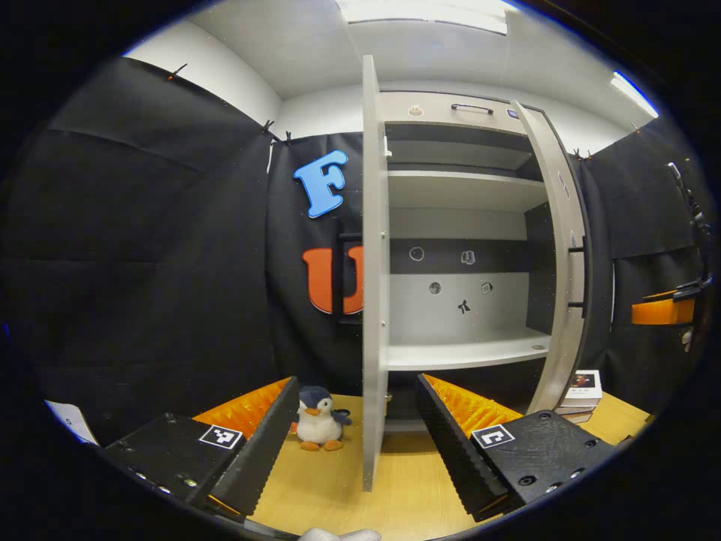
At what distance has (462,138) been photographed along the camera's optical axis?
489mm

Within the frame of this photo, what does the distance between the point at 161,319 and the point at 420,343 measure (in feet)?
2.530

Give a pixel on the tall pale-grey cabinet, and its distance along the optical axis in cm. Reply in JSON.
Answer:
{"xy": [457, 225], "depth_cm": 68.5}

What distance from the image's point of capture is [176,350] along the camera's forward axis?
1.883 ft

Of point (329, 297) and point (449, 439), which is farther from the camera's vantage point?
point (329, 297)

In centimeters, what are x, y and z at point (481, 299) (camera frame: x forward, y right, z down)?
(66.6, 37.2, 10.0)

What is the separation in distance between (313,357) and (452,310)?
0.677 meters

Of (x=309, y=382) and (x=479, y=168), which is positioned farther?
(x=309, y=382)

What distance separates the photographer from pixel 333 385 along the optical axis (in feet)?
3.320

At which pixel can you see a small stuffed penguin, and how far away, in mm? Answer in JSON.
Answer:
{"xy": [318, 421], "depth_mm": 549}

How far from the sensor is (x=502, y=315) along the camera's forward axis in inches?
25.77

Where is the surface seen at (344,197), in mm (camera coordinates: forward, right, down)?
(1025, -71, -367)

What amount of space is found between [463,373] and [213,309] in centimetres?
87.2

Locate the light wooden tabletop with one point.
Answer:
(405, 481)

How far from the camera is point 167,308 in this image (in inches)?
22.19

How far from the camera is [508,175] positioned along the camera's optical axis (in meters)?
0.635

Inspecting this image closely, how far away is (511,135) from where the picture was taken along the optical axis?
0.420 metres

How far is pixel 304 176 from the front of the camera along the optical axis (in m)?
1.044

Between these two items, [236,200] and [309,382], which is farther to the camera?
[309,382]

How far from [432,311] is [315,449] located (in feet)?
2.011
